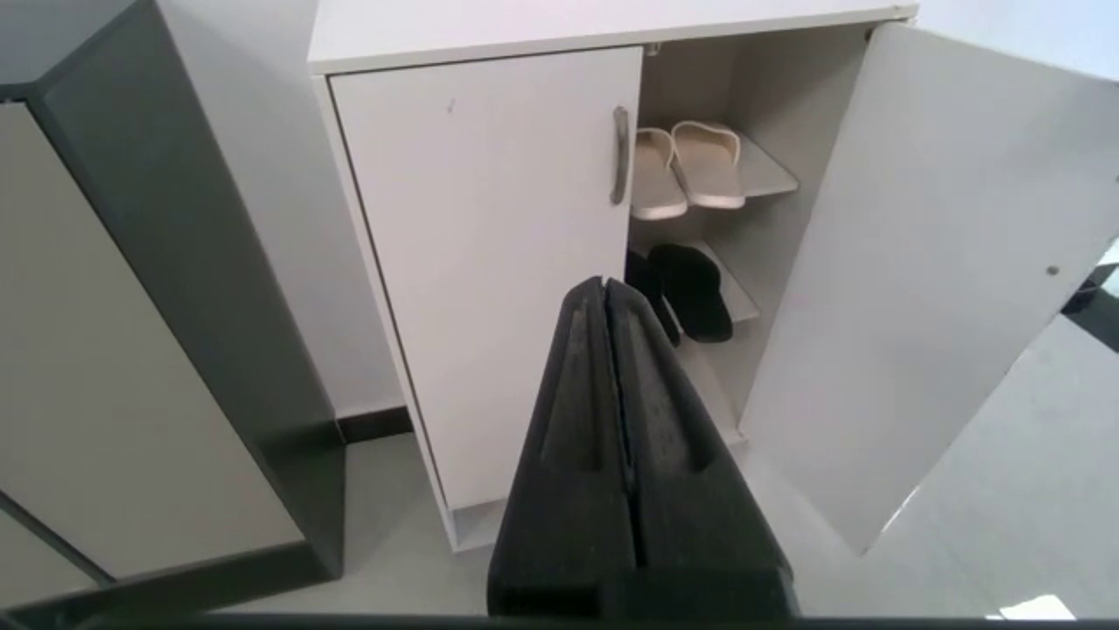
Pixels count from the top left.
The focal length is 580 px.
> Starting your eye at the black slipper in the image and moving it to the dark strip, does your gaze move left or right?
left
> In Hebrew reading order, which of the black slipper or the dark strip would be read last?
the dark strip
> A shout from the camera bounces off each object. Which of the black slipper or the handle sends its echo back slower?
the black slipper
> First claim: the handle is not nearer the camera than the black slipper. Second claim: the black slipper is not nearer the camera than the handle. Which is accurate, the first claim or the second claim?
the second claim
